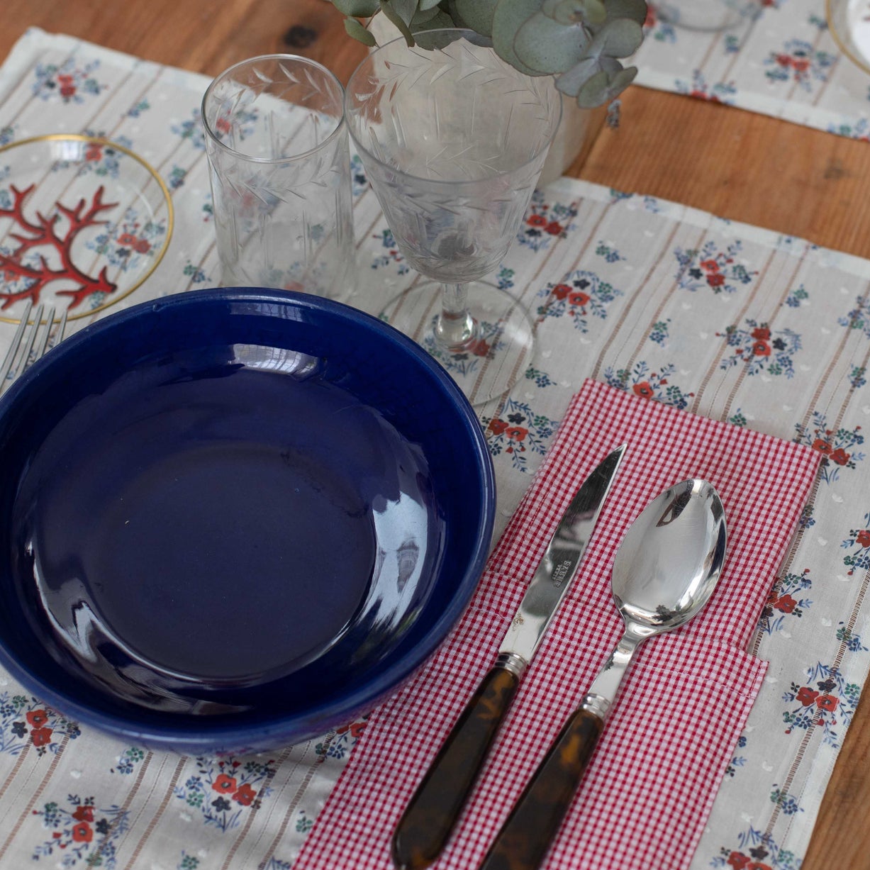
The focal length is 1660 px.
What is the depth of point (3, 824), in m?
0.694
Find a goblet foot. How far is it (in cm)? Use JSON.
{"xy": [483, 344], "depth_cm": 83.1}
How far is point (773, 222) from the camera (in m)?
0.884
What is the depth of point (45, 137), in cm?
89.6
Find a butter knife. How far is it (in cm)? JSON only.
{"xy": [499, 681], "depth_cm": 69.5}
